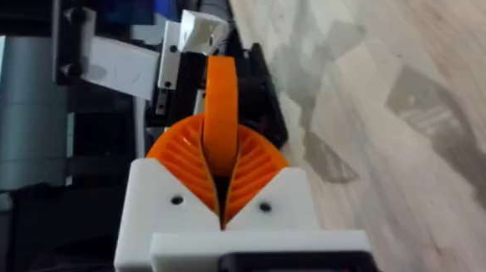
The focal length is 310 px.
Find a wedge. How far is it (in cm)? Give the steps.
Position in the image: (222, 114)
Opposite edges: (220, 56), (220, 176)
Apparent size = 176 - 56 = 120 px
Physical size ≈ 7.4 cm
Depth = focal length × physical size / apparent size = 310 × 7.4 / 120 = 19.1 cm
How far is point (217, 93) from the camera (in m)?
0.18
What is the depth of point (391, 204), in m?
0.28
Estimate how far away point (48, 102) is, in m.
2.00
